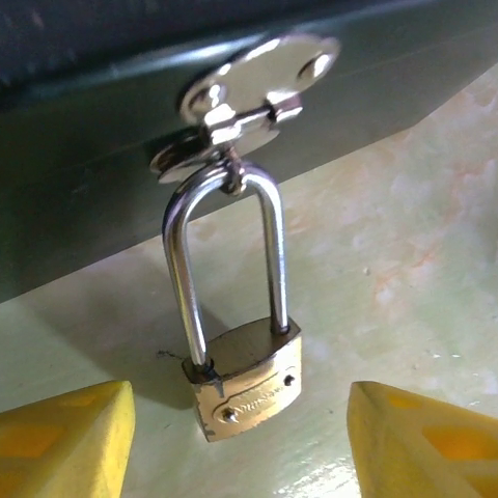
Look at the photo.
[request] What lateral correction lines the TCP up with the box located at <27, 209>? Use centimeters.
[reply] 3.2 centimeters to the left
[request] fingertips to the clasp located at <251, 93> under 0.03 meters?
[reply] no
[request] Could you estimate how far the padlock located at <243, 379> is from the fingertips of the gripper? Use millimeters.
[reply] 2 millimeters
